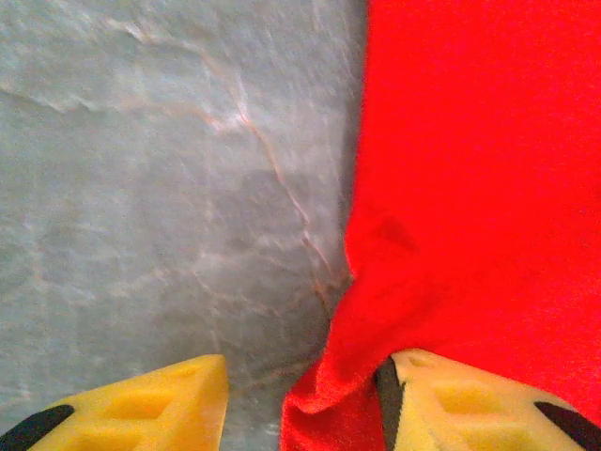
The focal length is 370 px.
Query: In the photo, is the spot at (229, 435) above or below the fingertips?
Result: Below.
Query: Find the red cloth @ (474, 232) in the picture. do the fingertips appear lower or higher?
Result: Lower.
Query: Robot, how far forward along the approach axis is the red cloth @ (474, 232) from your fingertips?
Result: 1.8 centimeters.
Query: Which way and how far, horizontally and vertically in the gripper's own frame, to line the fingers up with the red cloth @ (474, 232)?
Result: 4.5 centimeters to the right, 2.9 centimeters up.
